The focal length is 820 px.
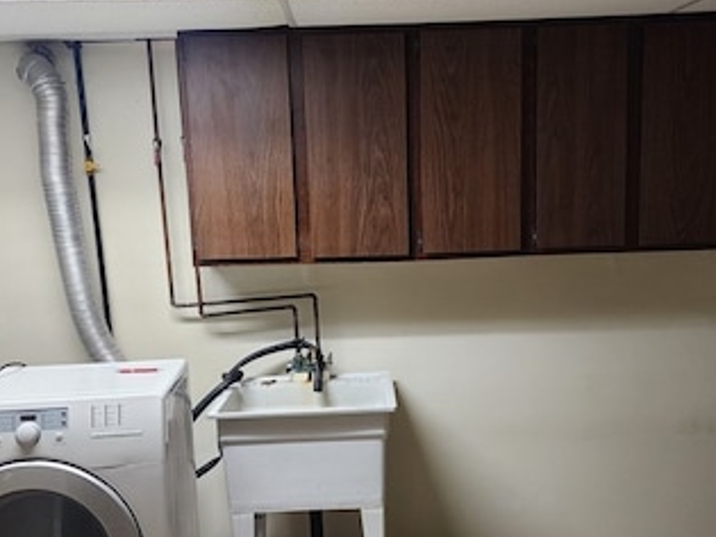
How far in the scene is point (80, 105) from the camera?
2.98m

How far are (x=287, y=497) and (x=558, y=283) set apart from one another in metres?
1.29

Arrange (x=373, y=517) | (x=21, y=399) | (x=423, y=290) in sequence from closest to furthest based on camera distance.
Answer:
(x=21, y=399) → (x=373, y=517) → (x=423, y=290)

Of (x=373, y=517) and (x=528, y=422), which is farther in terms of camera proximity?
(x=528, y=422)

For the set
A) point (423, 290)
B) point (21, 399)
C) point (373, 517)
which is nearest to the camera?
point (21, 399)

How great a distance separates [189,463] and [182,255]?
0.84 metres

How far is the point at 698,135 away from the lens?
281 centimetres

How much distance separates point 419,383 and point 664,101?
1.28 meters

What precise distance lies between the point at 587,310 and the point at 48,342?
6.59 feet

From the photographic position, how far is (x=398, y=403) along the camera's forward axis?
10.1 ft

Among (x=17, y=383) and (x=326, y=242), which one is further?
(x=326, y=242)

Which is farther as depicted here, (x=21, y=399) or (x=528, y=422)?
(x=528, y=422)

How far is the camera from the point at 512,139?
2.80 metres

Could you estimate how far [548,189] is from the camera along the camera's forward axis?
2815 millimetres

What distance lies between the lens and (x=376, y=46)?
9.06 feet

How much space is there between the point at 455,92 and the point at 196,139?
33.9 inches

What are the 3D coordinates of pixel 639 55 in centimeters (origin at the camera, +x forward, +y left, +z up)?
(280, -92, 68)

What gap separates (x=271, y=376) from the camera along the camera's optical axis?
303 centimetres

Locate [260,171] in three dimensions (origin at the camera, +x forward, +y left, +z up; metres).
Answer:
(2.79, 0.32, 0.31)

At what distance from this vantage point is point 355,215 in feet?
9.22

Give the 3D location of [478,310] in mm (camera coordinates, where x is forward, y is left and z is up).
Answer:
(3072, -449, -162)

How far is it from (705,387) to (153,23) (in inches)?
92.5

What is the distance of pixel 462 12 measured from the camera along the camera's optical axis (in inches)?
104
